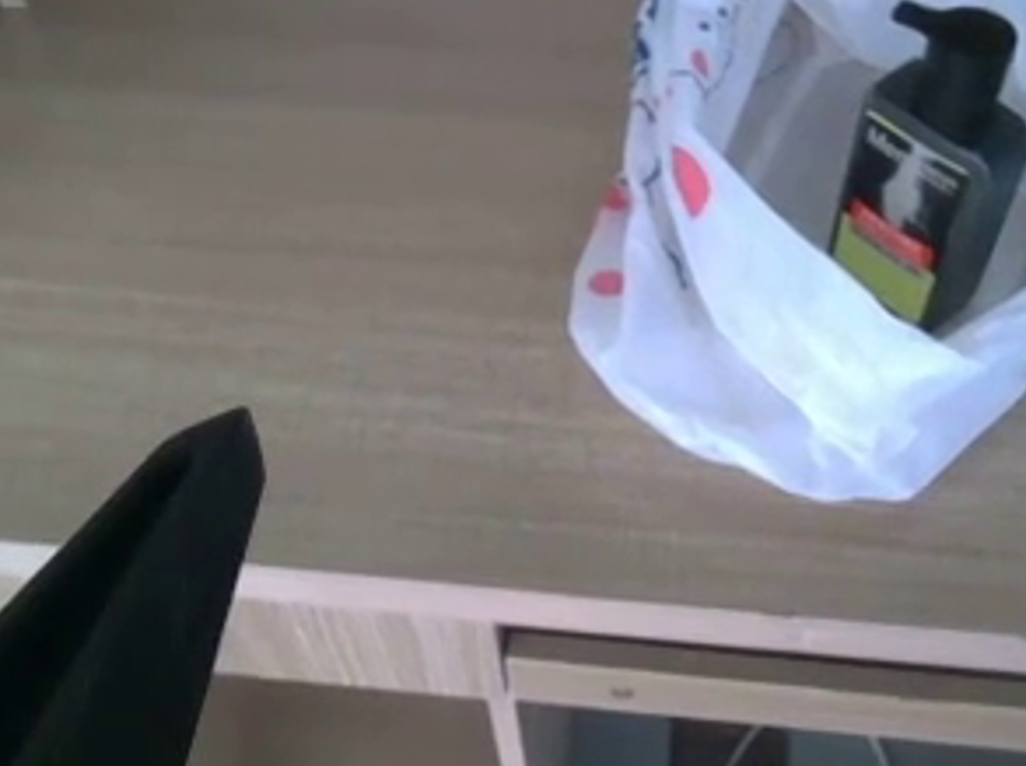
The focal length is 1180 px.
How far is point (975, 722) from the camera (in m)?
0.514
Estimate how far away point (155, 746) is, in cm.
9.7
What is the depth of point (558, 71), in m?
0.590
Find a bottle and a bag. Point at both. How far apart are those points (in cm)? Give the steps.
Bottle: pixel (940, 141), depth ≈ 42.4 cm
Bag: pixel (740, 341), depth ≈ 42.0 cm
Offset in the image plane ≈ 10.4 cm
Depth offset = 42.4 - 42.0 = 0.4 cm
Straight-line distance = √(offset in the image plane² + depth offset²) = √(10.4² + 0.4²) = 10.4 cm
